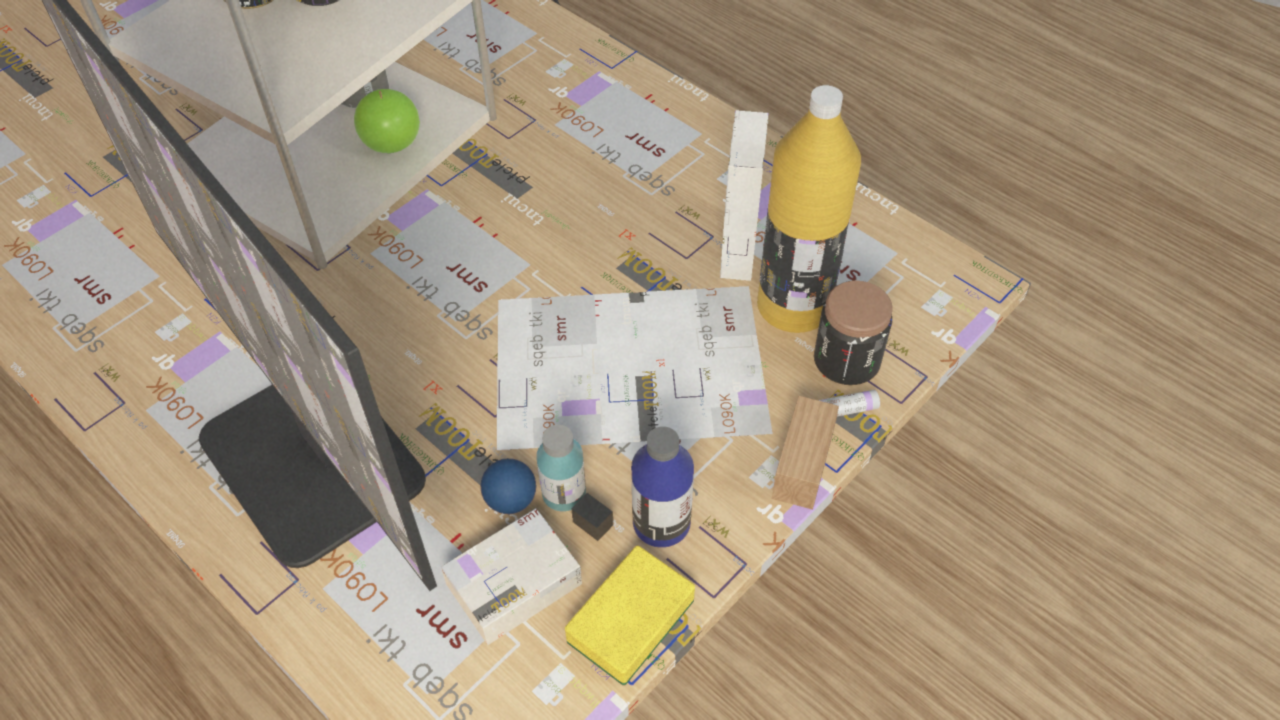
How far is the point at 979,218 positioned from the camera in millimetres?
2661

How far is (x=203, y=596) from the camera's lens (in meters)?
2.104

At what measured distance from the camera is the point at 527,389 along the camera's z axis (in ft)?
4.206

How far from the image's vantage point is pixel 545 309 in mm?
1351

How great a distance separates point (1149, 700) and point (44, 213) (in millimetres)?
1869

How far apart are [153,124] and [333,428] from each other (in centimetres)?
27.1

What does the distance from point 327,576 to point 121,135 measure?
0.461 metres

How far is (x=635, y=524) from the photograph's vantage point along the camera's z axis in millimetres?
1158

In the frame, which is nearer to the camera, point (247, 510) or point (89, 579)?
point (247, 510)

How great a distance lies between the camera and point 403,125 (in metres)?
1.443

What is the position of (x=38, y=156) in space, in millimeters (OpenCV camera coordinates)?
(-790, -267, 1515)

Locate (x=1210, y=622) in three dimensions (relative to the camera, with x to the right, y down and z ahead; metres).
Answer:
(1.019, 0.469, 2.059)

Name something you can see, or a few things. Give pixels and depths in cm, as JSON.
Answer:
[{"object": "block", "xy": [805, 452], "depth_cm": 116.9}, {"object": "monitor", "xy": [275, 337], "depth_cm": 93.8}]

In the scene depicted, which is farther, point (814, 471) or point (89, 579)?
point (89, 579)

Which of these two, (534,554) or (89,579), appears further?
(89,579)

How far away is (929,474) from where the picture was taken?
2.249 m

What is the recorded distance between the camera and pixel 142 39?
1.334 meters

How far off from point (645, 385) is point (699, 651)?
35.37 inches
